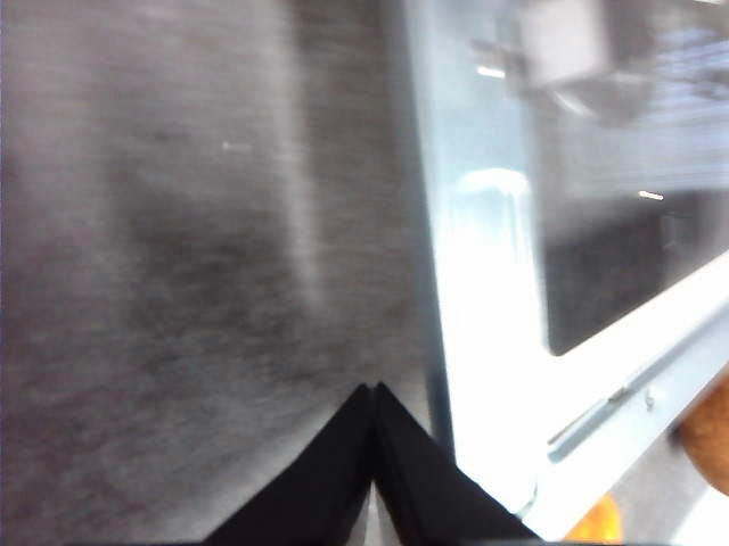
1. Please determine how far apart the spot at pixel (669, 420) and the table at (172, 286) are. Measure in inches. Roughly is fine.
Straight-line distance, the spot at pixel (669, 420) to the table at (172, 286): 6 in.
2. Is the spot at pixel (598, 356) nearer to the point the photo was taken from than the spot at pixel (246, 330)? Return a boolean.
False
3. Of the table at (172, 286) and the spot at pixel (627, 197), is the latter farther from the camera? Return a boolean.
True
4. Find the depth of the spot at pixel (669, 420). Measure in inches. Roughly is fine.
The depth of the spot at pixel (669, 420) is 6 in.
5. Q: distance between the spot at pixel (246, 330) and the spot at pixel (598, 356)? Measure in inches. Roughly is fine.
The Euclidean distance from the spot at pixel (246, 330) to the spot at pixel (598, 356) measures 4 in.
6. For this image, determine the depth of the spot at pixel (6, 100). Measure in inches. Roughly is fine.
The distance from the camera to the spot at pixel (6, 100) comes out to 3 in.
